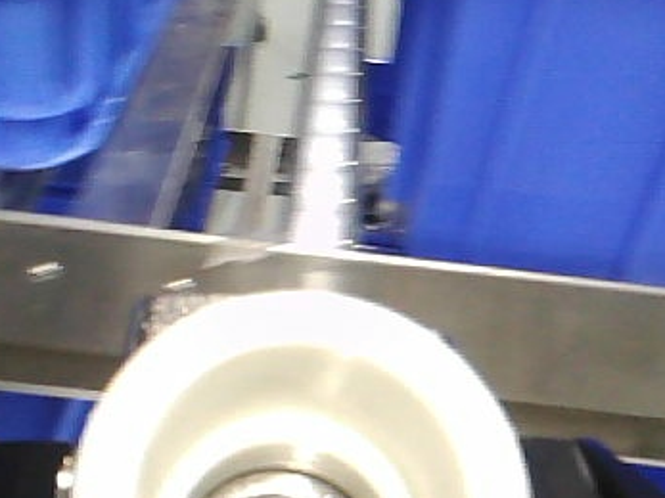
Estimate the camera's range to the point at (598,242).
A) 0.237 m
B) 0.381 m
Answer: B) 0.381 m
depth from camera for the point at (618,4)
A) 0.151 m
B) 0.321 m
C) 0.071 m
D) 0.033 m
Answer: B) 0.321 m
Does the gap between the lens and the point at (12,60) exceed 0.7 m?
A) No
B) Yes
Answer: A) No
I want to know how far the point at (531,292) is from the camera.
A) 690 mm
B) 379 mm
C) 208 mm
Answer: B) 379 mm
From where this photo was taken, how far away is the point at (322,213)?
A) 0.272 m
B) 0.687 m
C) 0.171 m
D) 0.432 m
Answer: D) 0.432 m
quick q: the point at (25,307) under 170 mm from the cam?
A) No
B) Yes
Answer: A) No
